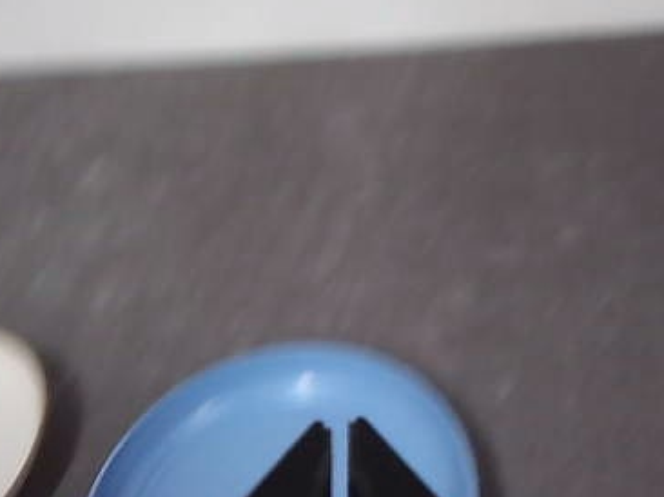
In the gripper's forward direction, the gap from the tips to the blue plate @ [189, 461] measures 27.5 centimeters.
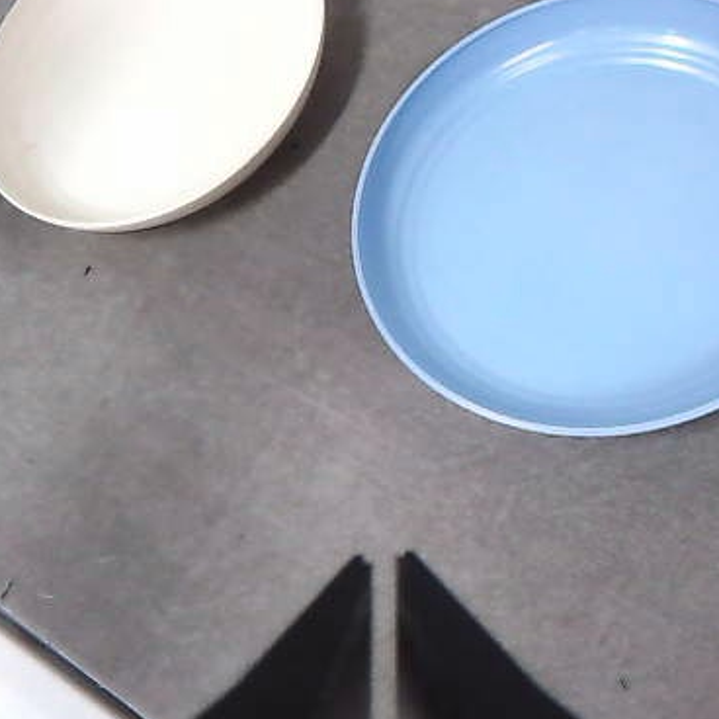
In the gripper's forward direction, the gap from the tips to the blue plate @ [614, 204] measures 26.5 centimeters.
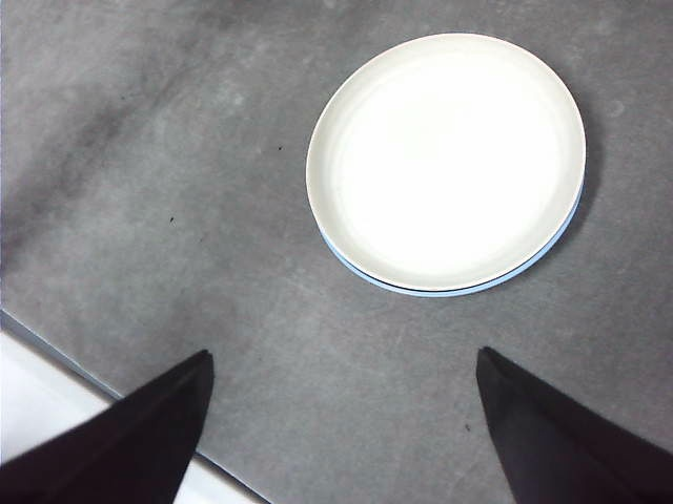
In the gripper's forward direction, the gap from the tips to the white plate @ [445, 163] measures 27.5 centimeters.
